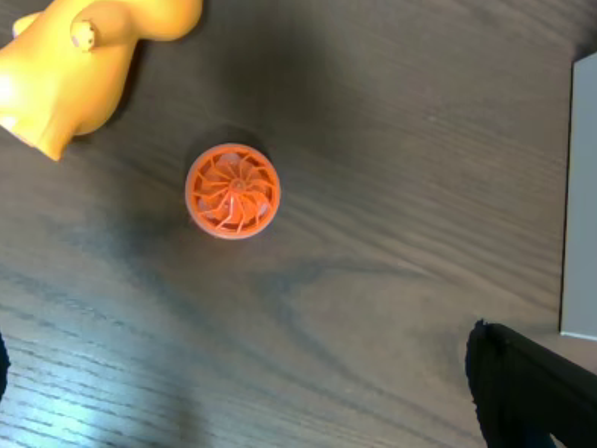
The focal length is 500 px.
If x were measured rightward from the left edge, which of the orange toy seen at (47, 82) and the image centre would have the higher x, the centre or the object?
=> the centre
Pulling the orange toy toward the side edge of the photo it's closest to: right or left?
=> left
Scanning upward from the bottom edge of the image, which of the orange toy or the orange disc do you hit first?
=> the orange disc
